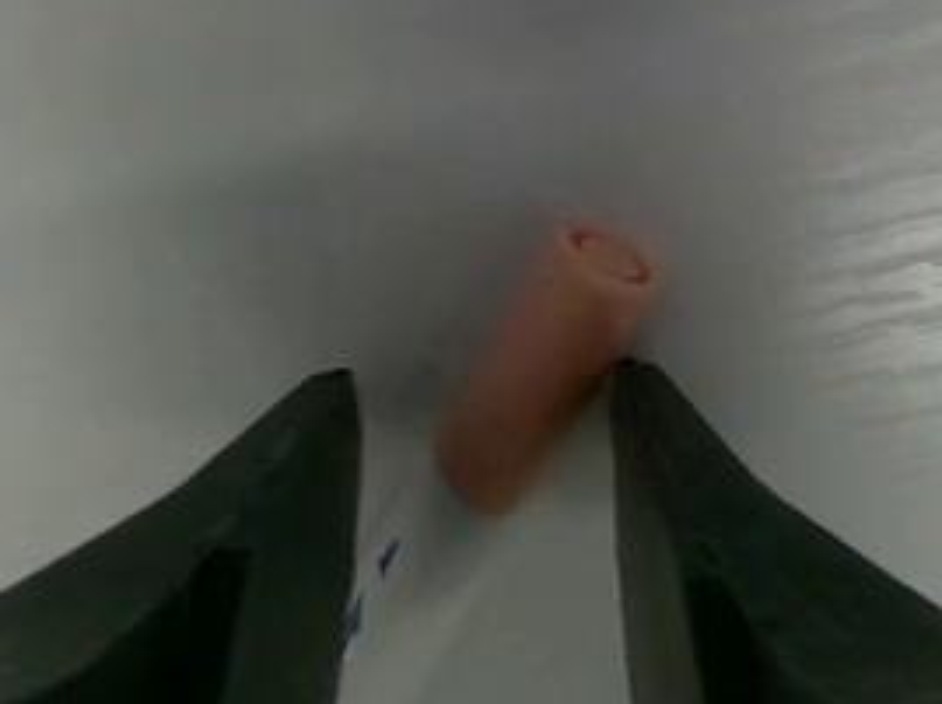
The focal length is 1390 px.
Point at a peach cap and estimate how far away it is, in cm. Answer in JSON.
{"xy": [583, 302], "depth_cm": 14.3}
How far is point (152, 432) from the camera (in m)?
0.16
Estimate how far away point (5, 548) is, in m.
0.17
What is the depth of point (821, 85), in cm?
13.7
